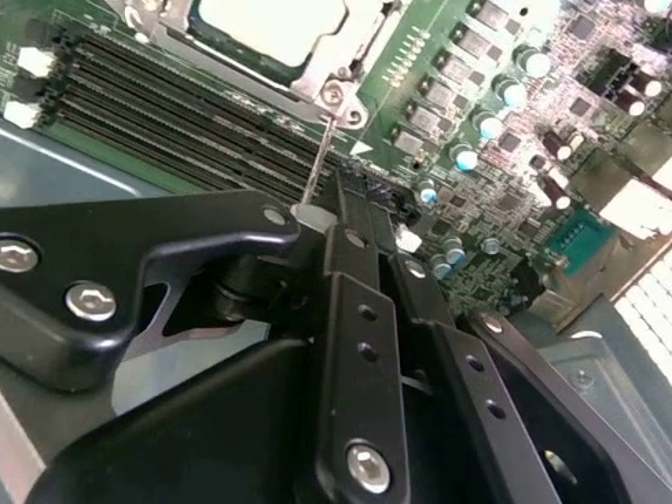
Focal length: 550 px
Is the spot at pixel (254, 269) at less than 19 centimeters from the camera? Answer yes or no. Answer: Yes.
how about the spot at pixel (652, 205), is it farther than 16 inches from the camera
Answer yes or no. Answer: No.
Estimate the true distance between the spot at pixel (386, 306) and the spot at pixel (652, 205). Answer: 14.6 centimeters.
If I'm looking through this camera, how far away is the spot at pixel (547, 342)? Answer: 22.9 centimeters.
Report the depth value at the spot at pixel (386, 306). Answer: 9.9 centimeters.
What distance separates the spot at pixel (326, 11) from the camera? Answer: 17.7 centimeters.
